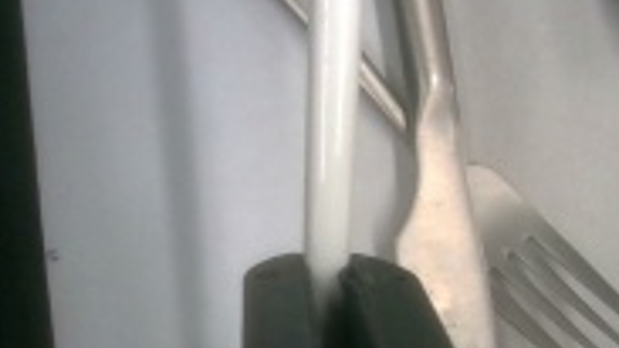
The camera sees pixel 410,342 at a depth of 7.3 centimetres.
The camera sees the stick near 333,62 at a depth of 8.6 centimetres.
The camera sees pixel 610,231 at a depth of 18.4 centimetres.
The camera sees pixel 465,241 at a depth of 17.2 centimetres.
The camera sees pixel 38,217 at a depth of 17.5 centimetres.
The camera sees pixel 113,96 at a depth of 17.7 centimetres.
